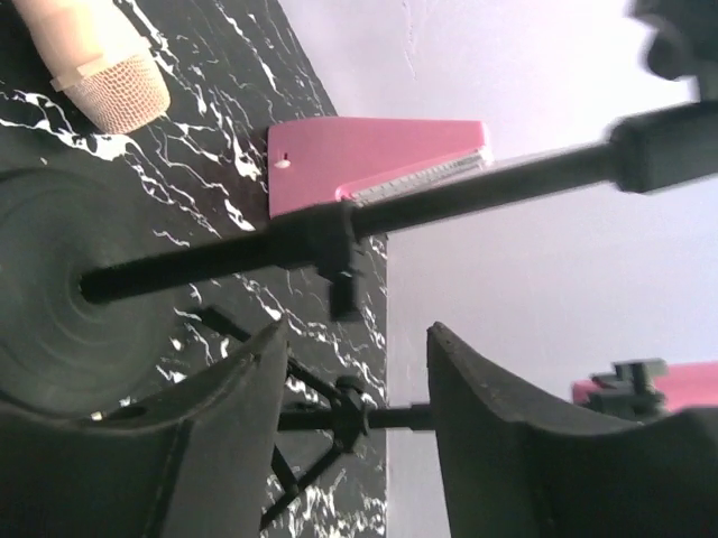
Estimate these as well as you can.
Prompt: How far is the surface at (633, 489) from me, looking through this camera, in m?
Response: Maybe 0.043 meters.

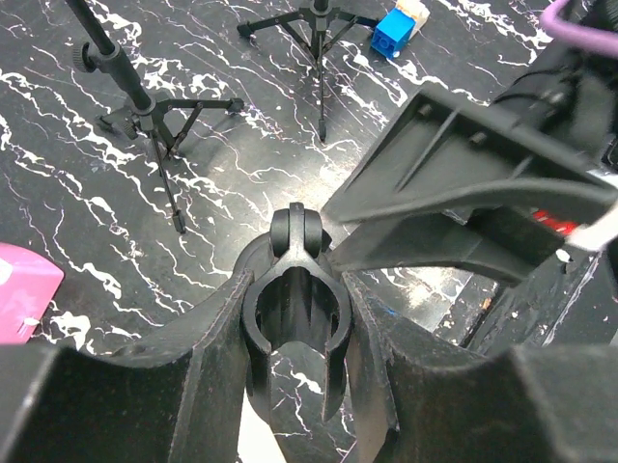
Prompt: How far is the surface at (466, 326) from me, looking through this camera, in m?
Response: Maybe 0.403 meters.

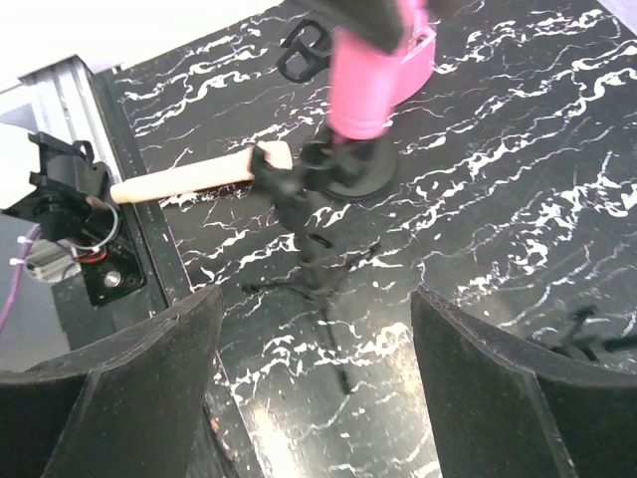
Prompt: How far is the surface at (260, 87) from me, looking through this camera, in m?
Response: Maybe 0.567 meters.

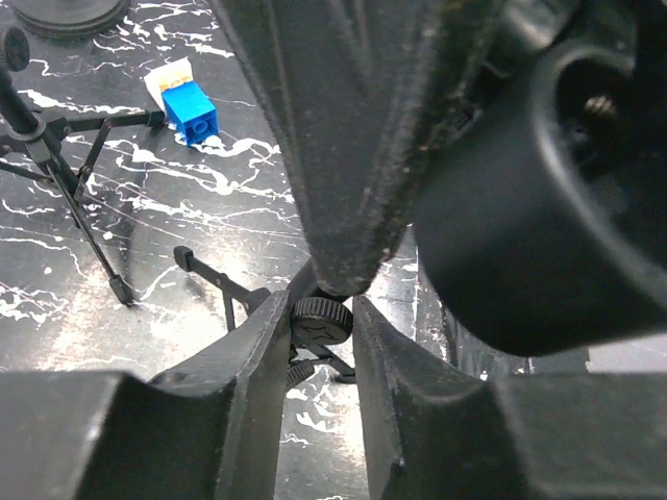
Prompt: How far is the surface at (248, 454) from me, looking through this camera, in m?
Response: Maybe 0.067 meters.

